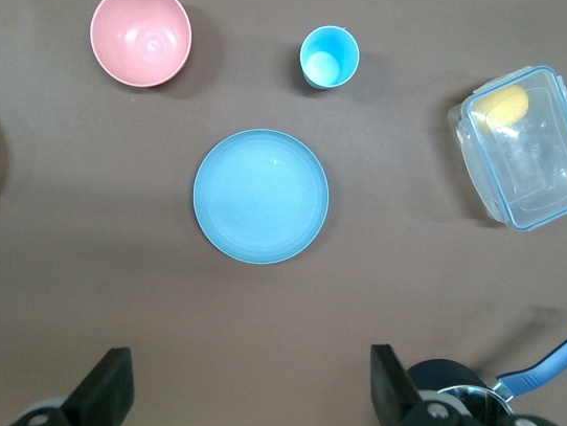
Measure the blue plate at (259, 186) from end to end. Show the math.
Real span ≈ 20.1 cm
Edge pixels: (261, 130), (261, 263)
Apparent span = 263 - 130 = 133 px
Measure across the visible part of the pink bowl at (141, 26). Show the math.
Real span ≈ 13.5 cm
Edge pixels: (90, 35), (190, 35)
Apparent span = 190 - 90 = 100 px
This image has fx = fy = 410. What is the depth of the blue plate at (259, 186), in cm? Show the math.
Distance from the camera = focal length · real span / apparent span = 410 · 20.1 / 133 = 62.0 cm
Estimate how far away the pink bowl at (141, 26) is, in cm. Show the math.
Distance from the camera = focal length · real span / apparent span = 410 · 13.5 / 100 = 55.4 cm
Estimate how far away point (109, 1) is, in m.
0.542
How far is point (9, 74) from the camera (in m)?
0.594
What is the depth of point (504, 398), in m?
0.593
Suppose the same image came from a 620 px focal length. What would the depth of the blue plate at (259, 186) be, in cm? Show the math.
Distance from the camera = focal length · real span / apparent span = 620 · 20.1 / 133 = 93.7 cm
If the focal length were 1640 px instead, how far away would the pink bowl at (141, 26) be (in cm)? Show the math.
Distance from the camera = focal length · real span / apparent span = 1640 · 13.5 / 100 = 221.4 cm
